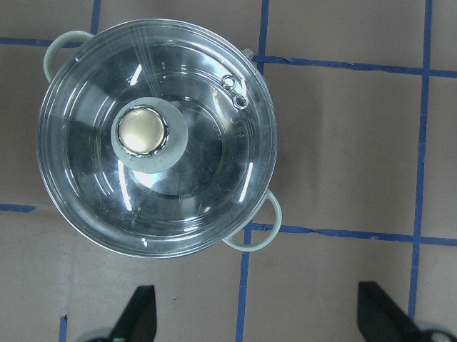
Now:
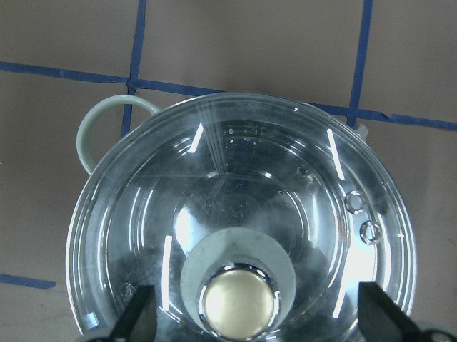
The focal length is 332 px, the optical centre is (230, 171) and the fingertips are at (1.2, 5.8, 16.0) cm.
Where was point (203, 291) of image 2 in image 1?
[120, 122]
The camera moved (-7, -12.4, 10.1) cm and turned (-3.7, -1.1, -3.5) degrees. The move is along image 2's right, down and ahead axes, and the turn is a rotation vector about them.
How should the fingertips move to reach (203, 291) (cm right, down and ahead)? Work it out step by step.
Match in image 1: (120, 122)
Lens distortion: small
With the camera's turn undone = (120, 122) rotated by (3.7, 1.1, 3.5) degrees = (130, 94)
Shift in y = 94 − 291 = -197 px
Pixels from centre = 94 − 171 = -77 px
Depth = (focal length × move down − pixels from centre × move ahead) / shift = (332 × (-12.4) − (-77) × 10.1) / (-197) = (-4116.8 − (-777.7)) / (-197) = -3339.1 / (-197) = 16.9 cm
Right of the camera = (x − centre x) × depth / focal length = (203 − 230) × 16.9 / 332 = -1.4 cm
Down from the camera = (y − centre y) × depth / focal length = (291 − 171) × 16.9 / 332 = 6.1 cm
Offset = (right, down, depth) − fingertips = (-1.4, 6.1, 16.9) − (1.2, 5.8, 16.0) = (-2.6, 0.3, 0.9) cm
Would the fingertips close on that exact spot? maybe
